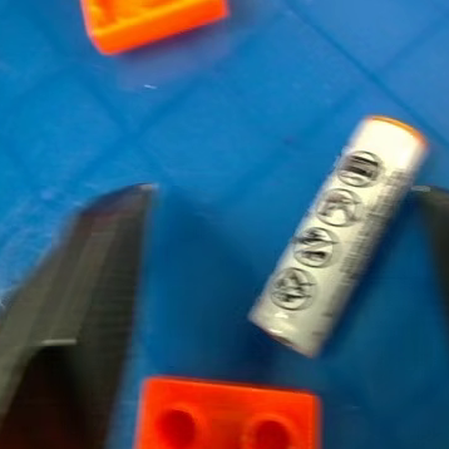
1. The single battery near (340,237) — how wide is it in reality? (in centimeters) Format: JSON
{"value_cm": 1.4}
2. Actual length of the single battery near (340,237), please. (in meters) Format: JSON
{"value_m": 0.050}
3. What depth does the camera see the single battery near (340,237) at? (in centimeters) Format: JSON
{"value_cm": 9.5}
